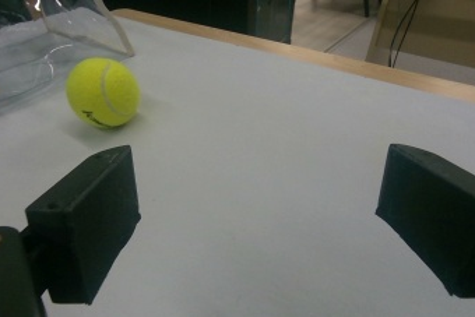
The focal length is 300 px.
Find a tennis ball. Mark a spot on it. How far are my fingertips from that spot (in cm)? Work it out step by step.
Where the fingertips would meet: pixel (261, 185), depth ≈ 11.2 cm
Tennis ball: pixel (102, 87), depth ≈ 27.2 cm
Ahead = object depth - fingertip depth = 27.2 - 11.2 = 16.0 cm
Right of the fingertips ≈ -13.0 cm
Down from the fingertips ≈ -7.9 cm
Distance = √(ahead² + right² + down²) = √(16.0² + (-13.0)² + (-7.9)²) = 22.1 cm
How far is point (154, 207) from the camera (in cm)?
23.0
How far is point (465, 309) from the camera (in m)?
0.170
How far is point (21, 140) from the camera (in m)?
0.295
